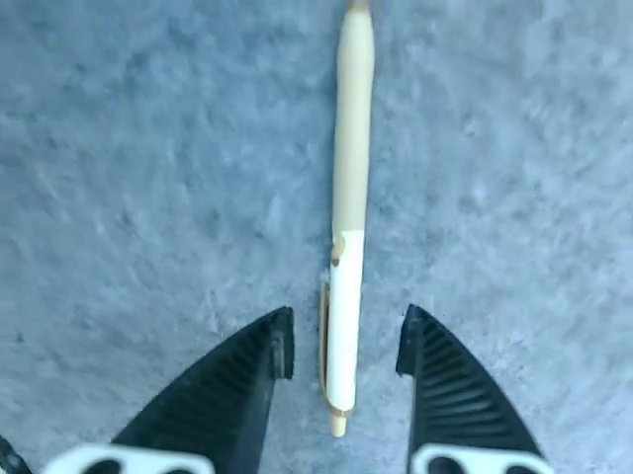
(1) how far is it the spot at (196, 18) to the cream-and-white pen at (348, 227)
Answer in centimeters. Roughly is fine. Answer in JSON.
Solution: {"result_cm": 8}
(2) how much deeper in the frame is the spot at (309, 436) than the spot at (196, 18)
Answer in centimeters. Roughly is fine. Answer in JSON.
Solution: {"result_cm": 6}
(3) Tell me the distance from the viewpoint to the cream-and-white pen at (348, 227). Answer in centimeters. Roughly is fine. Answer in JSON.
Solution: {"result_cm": 15}
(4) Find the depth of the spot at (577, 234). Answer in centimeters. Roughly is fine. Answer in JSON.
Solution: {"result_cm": 15}
